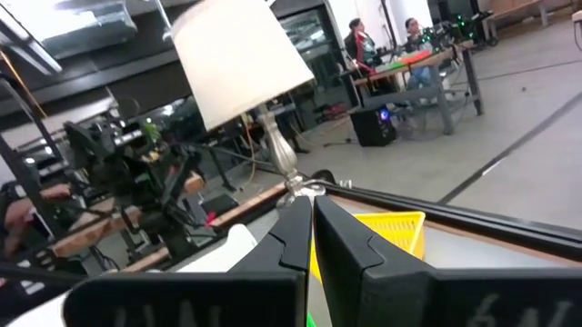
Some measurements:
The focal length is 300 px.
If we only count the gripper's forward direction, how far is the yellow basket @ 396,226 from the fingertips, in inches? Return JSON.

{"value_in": 9.8}

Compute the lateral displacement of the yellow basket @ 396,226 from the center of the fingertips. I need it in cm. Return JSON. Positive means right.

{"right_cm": 13.3}

